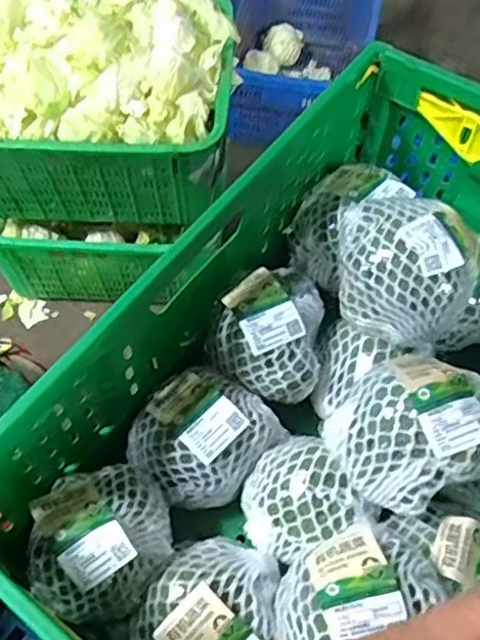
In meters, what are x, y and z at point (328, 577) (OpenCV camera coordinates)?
(0.062, 0.183, 0.451)

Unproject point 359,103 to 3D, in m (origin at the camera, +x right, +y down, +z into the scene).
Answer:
(0.125, -0.227, 0.696)

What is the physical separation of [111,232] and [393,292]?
116.0cm

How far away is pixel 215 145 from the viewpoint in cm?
124.1

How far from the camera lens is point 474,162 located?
69.1 centimetres

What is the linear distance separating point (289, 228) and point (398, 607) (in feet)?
1.343

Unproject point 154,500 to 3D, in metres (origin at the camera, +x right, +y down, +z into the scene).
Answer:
(-0.075, 0.158, 0.546)

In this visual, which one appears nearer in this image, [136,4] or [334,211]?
[334,211]

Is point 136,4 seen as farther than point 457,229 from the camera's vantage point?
Yes

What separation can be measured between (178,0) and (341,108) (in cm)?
81.1

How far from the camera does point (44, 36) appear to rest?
1.247 meters

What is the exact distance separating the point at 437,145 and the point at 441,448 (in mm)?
364

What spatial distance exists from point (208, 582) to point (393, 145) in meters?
0.513

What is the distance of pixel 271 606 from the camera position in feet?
1.652

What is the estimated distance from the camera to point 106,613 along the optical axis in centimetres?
50.8

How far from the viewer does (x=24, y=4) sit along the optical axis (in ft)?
4.223

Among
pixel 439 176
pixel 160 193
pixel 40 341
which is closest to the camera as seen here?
pixel 439 176

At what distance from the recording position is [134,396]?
24.06 inches

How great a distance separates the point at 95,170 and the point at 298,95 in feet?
2.501

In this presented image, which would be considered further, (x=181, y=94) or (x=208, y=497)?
(x=181, y=94)

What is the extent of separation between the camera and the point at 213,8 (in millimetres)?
1372

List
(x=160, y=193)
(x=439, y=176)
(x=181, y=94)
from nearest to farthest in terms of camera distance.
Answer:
(x=439, y=176) < (x=181, y=94) < (x=160, y=193)

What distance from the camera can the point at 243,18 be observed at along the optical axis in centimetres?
239.0
